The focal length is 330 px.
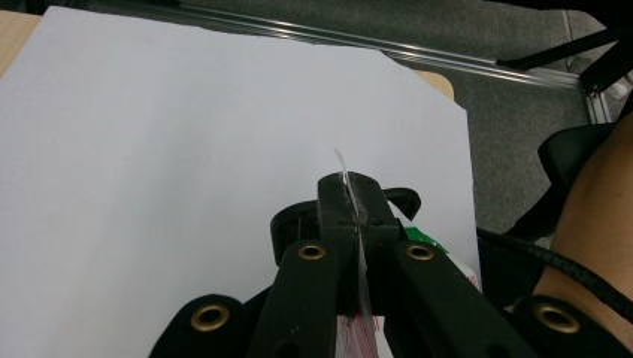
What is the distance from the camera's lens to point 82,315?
26.2cm

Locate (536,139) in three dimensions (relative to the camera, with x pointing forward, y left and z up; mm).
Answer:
(1152, -788, 142)

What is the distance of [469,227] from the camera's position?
0.314 metres

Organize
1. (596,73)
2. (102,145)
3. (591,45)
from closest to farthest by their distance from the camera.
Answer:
(102,145) → (591,45) → (596,73)

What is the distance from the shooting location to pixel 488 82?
4.046ft

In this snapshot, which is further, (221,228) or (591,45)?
(591,45)

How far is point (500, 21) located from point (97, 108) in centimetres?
158.8

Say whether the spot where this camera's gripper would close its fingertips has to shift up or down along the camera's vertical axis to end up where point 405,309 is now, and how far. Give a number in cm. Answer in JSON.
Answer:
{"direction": "down", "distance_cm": 2.0}

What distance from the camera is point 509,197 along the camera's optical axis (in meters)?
1.055

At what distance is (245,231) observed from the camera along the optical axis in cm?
29.8

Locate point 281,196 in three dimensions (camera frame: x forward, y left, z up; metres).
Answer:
(0.314, 0.034, -0.017)

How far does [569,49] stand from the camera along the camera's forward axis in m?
1.125

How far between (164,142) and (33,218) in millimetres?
130

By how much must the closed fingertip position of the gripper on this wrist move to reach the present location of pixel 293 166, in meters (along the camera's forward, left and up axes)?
(0.213, 0.033, 0.020)

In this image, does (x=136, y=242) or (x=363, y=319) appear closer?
(x=363, y=319)

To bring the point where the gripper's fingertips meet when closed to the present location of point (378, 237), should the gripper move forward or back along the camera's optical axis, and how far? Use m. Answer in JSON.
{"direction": "back", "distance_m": 0.032}

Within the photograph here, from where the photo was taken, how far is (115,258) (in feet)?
0.922

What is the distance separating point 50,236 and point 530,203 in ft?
3.976

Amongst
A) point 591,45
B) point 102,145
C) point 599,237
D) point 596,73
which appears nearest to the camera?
point 599,237

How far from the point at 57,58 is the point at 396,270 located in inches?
17.56

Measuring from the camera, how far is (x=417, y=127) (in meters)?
0.354

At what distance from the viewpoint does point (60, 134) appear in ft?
1.057

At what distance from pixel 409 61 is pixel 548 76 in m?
0.554

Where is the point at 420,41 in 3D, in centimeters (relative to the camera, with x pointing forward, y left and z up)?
(130.7, -41.9, 56.0)

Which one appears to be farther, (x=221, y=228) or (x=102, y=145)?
(x=102, y=145)

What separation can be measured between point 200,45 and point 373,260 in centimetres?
37.6

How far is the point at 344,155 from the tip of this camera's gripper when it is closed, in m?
0.225
